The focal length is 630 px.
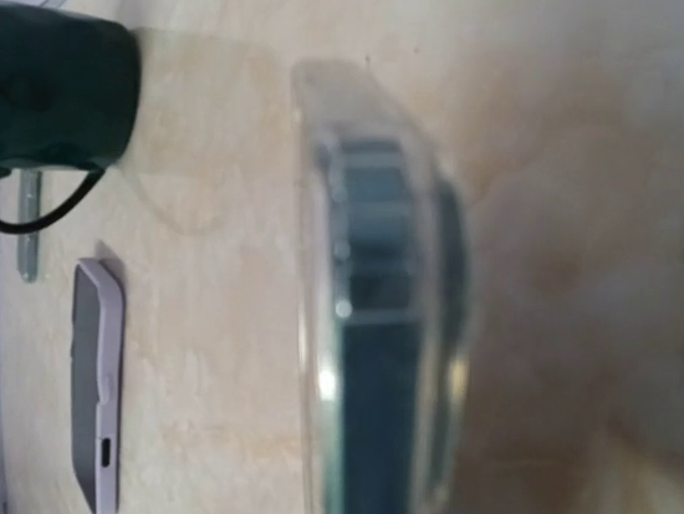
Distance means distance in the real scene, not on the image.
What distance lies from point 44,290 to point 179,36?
0.344 meters

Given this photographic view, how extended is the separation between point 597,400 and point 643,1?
2.80 inches

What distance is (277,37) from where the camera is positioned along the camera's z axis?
0.200m

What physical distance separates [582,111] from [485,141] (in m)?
0.024

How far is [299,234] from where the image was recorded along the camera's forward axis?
0.188 metres

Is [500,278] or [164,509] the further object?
[164,509]

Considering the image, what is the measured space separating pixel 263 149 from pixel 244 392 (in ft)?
0.273

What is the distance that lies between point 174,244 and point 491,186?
175 millimetres

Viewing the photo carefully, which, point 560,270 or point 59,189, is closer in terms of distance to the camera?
point 560,270

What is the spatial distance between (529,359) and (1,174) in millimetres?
289

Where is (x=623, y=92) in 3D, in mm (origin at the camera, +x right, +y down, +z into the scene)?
(49, -29, 104)

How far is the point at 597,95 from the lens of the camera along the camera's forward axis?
0.108 m

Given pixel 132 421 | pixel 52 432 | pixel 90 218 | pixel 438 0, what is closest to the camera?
pixel 438 0

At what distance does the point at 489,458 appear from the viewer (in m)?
0.128

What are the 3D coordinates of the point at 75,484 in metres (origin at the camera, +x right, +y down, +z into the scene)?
(-0.205, 0.174, 0.450)

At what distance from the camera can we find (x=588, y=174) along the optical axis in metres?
0.110

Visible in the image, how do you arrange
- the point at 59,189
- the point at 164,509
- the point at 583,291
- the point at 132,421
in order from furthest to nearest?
the point at 59,189 > the point at 132,421 > the point at 164,509 > the point at 583,291

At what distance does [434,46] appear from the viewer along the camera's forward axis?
0.142 m

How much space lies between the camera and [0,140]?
0.280 meters

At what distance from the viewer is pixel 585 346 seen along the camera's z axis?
4.34 inches

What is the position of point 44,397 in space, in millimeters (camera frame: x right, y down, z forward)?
(-275, 129, 547)

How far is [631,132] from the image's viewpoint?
0.338ft
